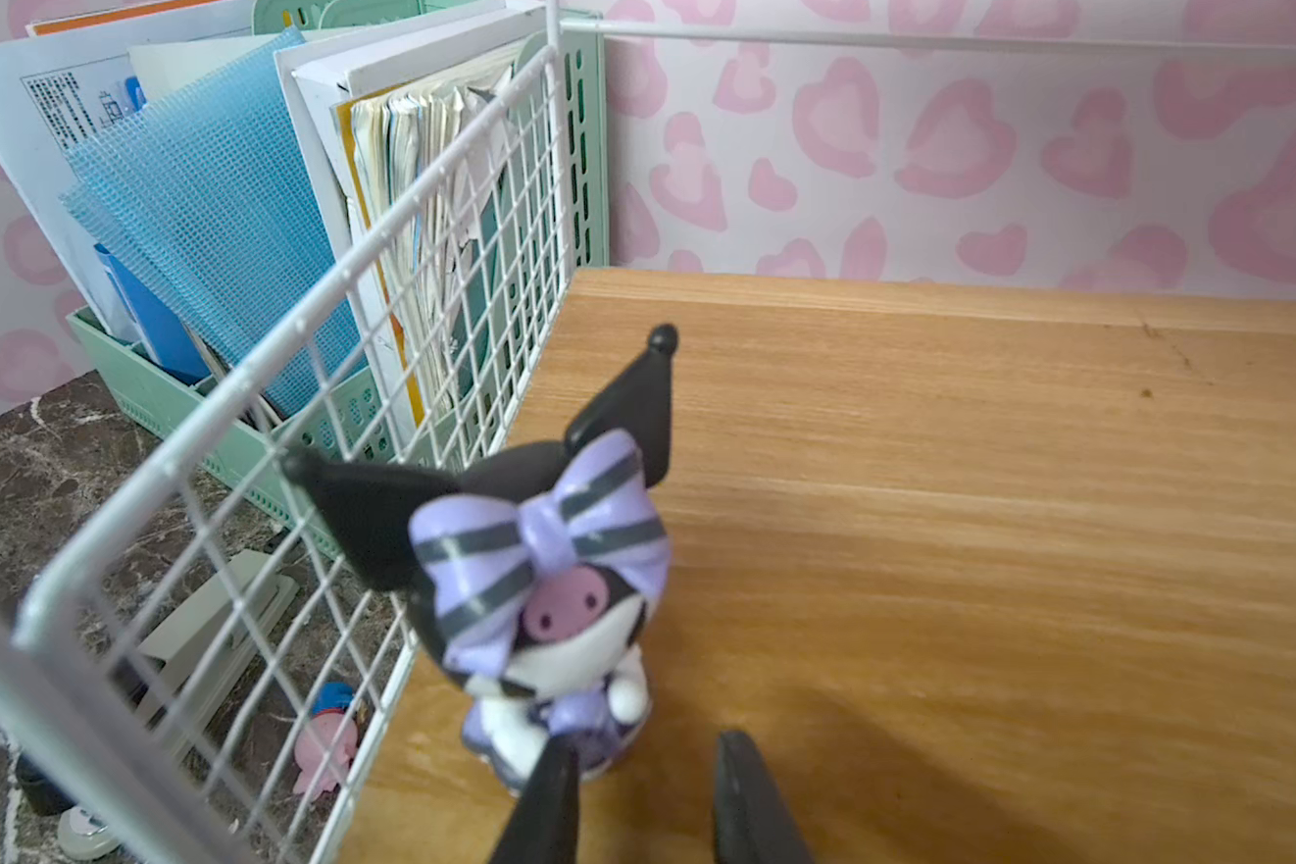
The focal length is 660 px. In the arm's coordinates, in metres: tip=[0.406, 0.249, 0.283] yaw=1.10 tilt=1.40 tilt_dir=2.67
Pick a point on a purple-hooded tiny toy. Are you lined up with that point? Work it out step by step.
Purple-hooded tiny toy: at (523, 546)
Where the gripper would land, going straight down: (645, 825)
Offset right in the image ≈ -0.017 m
Offset up in the image ≈ 0.011 m
Image right, in the arm's axes = (cos(yaw), sin(yaw)) = (cos(1.10), sin(1.10)) = (0.454, 0.891)
Image up, in the arm's axes = (-sin(yaw), cos(yaw)) = (-0.891, 0.454)
Move = offset right · image right + offset up · image up = -0.017 · (0.454, 0.891) + 0.011 · (-0.891, 0.454) = (-0.018, -0.010) m
Target = tip + move = (0.406, 0.249) + (-0.018, -0.010) = (0.388, 0.239) m
Length of the move = √((-0.018)² + (-0.010)²) = 0.021 m
Lined up (within 0.02 m)? 0.021 ≥ 0.02, so no
